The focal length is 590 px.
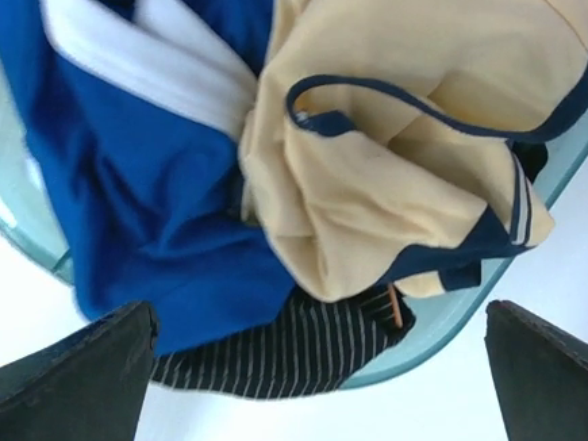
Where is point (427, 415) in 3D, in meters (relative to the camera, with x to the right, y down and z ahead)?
(0.089, 0.130, 0.378)

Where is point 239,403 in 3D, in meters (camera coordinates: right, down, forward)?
(-0.034, 0.118, 0.372)

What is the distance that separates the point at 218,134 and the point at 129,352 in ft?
0.297

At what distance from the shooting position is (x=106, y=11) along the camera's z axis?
7.07 inches

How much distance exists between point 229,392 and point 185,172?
0.324 ft

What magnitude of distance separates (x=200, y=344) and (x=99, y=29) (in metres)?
0.120

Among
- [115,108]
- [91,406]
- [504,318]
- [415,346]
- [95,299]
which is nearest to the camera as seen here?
[91,406]

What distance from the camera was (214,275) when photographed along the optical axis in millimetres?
220

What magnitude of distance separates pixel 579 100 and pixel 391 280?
102 mm

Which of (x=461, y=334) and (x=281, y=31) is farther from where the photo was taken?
(x=461, y=334)

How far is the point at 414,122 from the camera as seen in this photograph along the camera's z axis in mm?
202

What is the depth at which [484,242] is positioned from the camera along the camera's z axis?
0.736 ft

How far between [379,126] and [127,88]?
0.268ft

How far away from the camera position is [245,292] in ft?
0.735

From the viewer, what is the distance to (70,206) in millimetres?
212

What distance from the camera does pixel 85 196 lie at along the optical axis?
8.33 inches

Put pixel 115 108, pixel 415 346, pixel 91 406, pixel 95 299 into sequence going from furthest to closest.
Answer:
1. pixel 415 346
2. pixel 95 299
3. pixel 115 108
4. pixel 91 406

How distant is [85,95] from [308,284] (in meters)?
0.105

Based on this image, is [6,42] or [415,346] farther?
[415,346]

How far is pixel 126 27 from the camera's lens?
179 mm

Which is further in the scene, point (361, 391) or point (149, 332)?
point (361, 391)

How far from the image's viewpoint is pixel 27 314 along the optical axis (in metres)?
0.354

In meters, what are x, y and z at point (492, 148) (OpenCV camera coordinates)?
(0.074, -0.027, 0.213)
